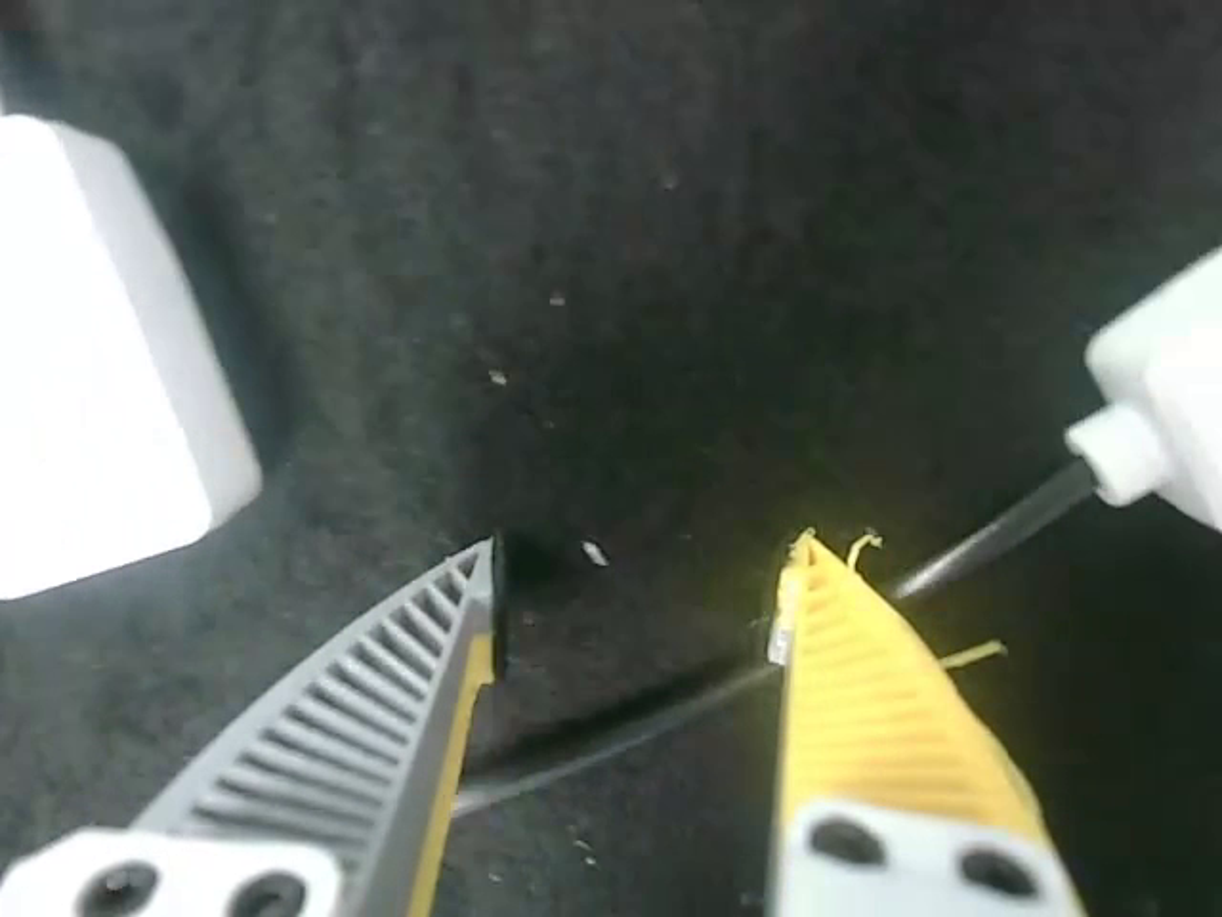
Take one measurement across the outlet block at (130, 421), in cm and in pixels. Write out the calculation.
Real span ≈ 5.1 cm
Edges: (130, 167), (130, 562)
Span in pixels = 562 − 167 = 395 px
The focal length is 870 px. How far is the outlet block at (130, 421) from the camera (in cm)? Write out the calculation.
Distance from the camera = focal length × real span ÷ span in pixels = 870 × 5.1 ÷ 395 = 11.2 cm
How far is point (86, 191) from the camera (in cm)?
10.3
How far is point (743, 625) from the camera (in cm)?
13.0
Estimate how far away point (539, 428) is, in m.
0.124
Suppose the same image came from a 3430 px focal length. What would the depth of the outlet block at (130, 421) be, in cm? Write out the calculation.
Distance from the camera = focal length × real span ÷ span in pixels = 3430 × 5.1 ÷ 395 = 44.3 cm
